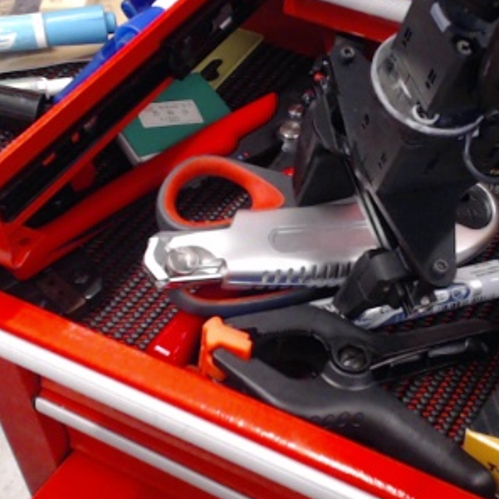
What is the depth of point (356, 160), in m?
0.354
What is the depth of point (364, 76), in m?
0.373
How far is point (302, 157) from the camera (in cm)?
39.7
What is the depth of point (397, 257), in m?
0.357
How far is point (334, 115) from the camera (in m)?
0.379
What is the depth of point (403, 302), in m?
0.360
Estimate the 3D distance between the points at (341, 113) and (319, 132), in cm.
1.1
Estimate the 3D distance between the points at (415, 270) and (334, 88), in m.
0.078
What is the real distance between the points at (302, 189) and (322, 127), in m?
0.042
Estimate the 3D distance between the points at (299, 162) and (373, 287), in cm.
7.1
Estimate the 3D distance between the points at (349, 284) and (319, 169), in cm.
5.3
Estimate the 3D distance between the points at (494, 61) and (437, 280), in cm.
8.8
